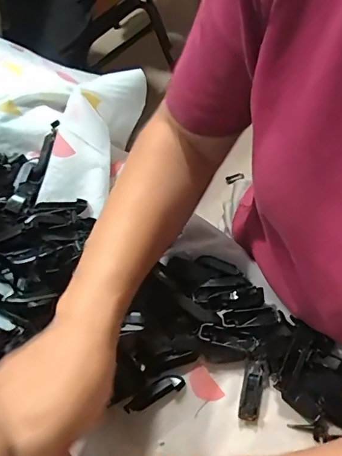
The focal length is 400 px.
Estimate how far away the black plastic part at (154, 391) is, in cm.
36.3
